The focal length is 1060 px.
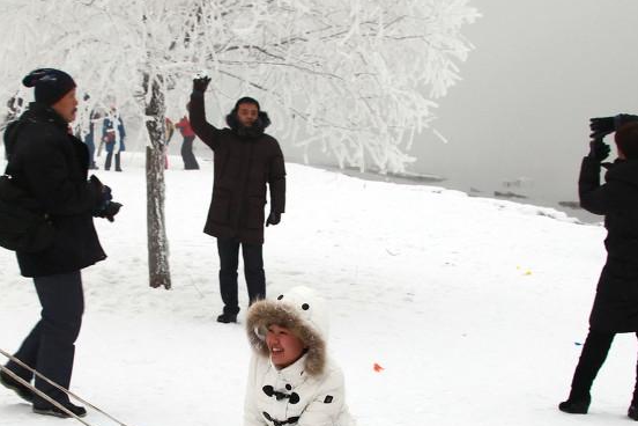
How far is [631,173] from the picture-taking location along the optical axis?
26.2ft

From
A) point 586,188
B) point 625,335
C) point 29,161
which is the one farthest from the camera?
point 625,335

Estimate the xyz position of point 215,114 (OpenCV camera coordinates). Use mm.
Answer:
(-1251, -1176, 12900)

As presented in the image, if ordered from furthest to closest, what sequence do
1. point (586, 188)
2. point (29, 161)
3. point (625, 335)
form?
point (625, 335) → point (586, 188) → point (29, 161)

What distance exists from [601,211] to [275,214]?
3.46 meters

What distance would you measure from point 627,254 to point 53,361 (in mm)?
4201

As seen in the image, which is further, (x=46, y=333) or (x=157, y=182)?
(x=157, y=182)

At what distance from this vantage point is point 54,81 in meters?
7.07

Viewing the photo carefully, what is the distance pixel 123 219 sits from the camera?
17297 millimetres

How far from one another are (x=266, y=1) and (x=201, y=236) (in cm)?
542

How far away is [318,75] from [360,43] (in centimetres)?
80

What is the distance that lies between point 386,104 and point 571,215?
11.2 meters

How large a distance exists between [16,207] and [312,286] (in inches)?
253

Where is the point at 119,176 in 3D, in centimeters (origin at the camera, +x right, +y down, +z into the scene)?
(-451, -82, 2397)

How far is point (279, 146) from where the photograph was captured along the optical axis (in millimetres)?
10656

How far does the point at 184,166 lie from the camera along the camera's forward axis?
88.4 feet

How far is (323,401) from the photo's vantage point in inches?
192

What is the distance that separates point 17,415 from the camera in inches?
277

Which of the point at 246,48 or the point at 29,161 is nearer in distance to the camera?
the point at 29,161

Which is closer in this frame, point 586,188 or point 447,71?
point 586,188

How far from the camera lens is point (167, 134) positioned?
42.1ft

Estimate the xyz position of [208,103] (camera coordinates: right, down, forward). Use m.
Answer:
(-1.30, -1.27, 12.61)

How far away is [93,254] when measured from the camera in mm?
7145
